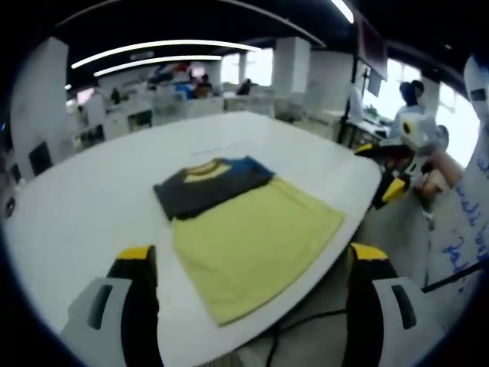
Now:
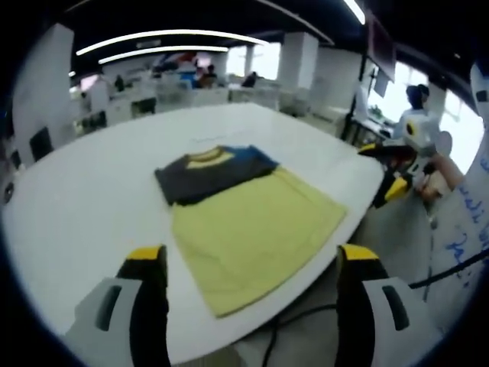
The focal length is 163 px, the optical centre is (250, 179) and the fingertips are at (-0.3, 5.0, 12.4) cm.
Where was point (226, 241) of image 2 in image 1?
[225, 253]
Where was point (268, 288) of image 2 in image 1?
[268, 297]
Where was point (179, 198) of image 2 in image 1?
[178, 213]
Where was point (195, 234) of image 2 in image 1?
[195, 247]
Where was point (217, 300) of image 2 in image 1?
[219, 310]
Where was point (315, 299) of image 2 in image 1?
[313, 306]
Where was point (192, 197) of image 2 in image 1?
[190, 211]
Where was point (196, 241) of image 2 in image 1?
[196, 254]
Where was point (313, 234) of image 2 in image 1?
[312, 240]
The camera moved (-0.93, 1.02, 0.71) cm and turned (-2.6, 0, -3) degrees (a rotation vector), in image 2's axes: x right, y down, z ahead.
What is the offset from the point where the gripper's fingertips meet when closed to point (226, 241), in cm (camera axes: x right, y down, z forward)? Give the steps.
Same point in image 1: (225, 253)
Lens distortion: small
With the camera's turn undone = (225, 253) rotated by (2.6, 0, 3) degrees = (222, 243)
Shift in x = 222 - 226 = -4 px, too small to triangulate
Estimated depth ≈ 27.1 cm
Right of the camera ≈ -4.2 cm
Down from the camera ≈ 10.9 cm
Offset = (right, down, depth) - fingertips = (-4.2, 10.9, 27.1) - (-0.3, 5.0, 12.4) = (-3.9, 5.9, 14.7) cm
If I closed now, would that point be between the fingertips? no
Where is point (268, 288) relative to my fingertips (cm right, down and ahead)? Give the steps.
Same point in image 1: (268, 297)
Lens distortion: too large to triangulate
Estimated depth ≈ 20.7 cm
Right of the camera ≈ 2.8 cm
Down from the camera ≈ 16.7 cm
Offset = (right, down, depth) - fingertips = (2.8, 16.7, 20.7) - (-0.3, 5.0, 12.4) = (3.1, 11.7, 8.3) cm
If I closed now, would that point be between the fingertips? no
